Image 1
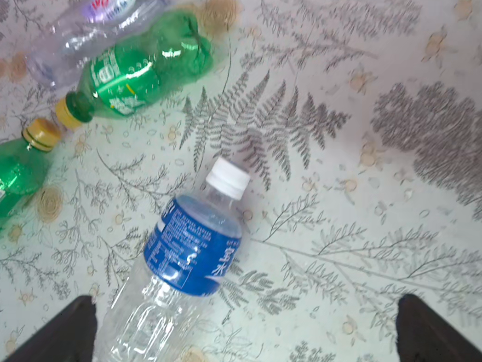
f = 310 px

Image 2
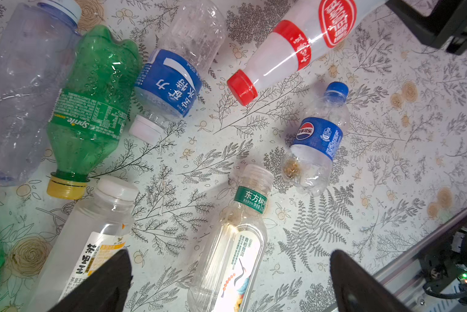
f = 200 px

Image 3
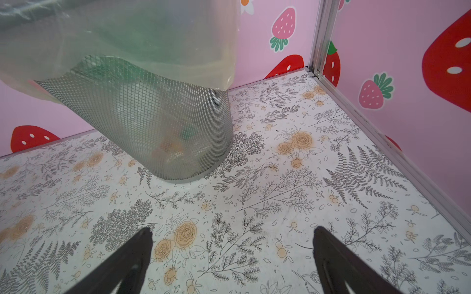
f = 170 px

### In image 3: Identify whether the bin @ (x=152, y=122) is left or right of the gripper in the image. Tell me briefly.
My answer: left.

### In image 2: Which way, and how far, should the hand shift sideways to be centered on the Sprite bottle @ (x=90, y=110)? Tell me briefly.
5.0 inches left, roughly.

